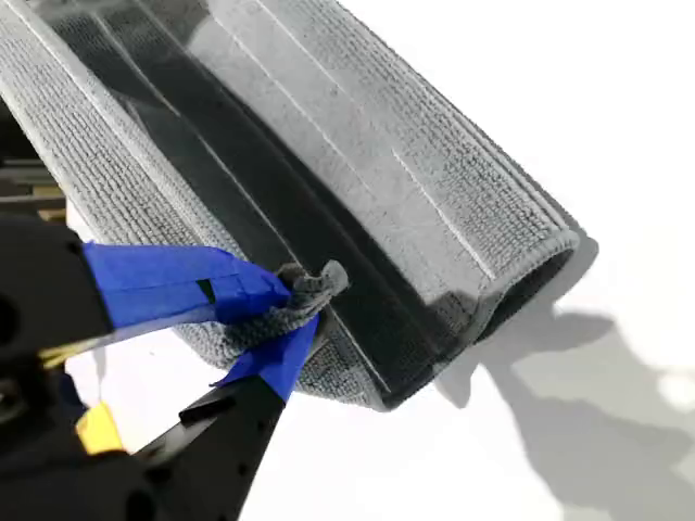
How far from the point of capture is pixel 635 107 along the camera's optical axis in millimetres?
145

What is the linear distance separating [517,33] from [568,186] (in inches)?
2.13

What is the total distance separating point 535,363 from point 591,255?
47 mm

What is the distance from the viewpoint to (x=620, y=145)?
0.150 m

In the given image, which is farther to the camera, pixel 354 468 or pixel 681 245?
pixel 354 468

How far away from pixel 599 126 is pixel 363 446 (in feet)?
0.639

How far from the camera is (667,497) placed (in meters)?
0.162

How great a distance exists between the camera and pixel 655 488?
0.164 meters

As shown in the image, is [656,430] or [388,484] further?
[388,484]

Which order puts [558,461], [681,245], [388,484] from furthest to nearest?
[388,484] > [558,461] > [681,245]

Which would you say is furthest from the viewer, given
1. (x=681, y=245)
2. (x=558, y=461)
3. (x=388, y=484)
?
(x=388, y=484)

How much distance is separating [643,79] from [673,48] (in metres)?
0.011

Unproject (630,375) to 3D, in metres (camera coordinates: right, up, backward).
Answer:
(0.092, -0.038, -0.162)

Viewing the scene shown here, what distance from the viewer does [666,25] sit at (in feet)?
0.445

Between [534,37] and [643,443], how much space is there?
13.9 cm

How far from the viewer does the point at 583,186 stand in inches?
6.31

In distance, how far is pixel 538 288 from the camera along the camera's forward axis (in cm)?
17.8

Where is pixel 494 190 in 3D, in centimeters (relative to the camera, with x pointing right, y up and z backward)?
(5.0, 2.4, -17.1)

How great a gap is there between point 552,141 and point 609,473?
0.118 metres

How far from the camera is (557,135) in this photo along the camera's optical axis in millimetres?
163

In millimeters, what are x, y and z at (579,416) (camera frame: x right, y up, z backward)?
(82, -56, -178)

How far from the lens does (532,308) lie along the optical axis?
0.182 m

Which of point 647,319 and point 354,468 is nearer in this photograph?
point 647,319
